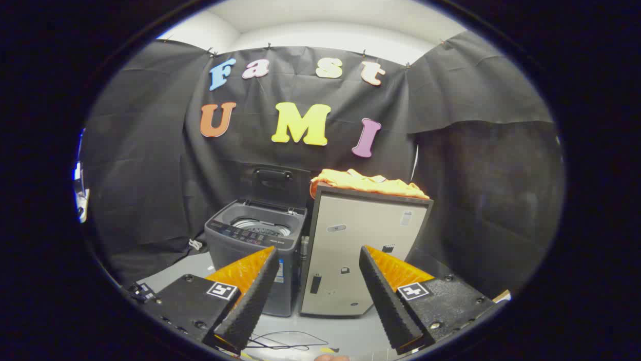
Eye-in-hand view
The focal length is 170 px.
Judge whether the spot at pixel <396, 81> lies more than 38 cm away from the camera.
=> yes
What's the distance to the spot at pixel <329, 216> from the camera position? Roughly is fine.
=> approximately 48 cm
Quick sanity check: the spot at pixel <252, 234> more than 37 cm out from the camera?
=> yes
Compare the spot at pixel <360, 235> with the spot at pixel <273, 99>: which one is closer to the camera?
=> the spot at pixel <360, 235>
